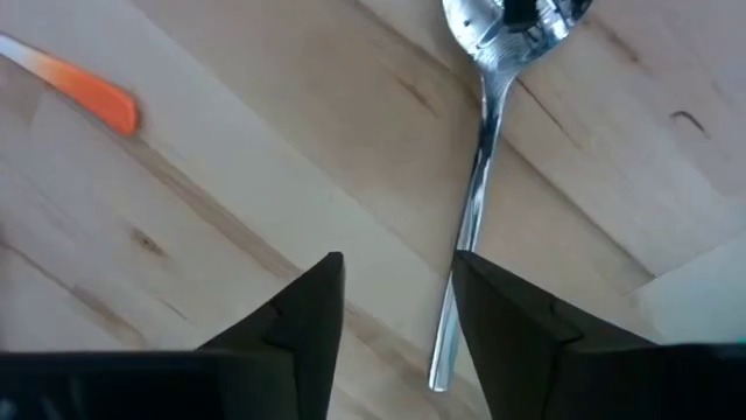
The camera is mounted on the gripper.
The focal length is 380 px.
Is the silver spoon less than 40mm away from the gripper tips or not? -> No.
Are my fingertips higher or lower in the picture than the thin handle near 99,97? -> The fingertips are lower in the picture.
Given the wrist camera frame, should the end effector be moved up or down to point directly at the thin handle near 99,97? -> Up.
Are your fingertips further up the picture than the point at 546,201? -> No.
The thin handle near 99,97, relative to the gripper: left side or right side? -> Should be left.
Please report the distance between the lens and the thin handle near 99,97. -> I'd say 149mm.
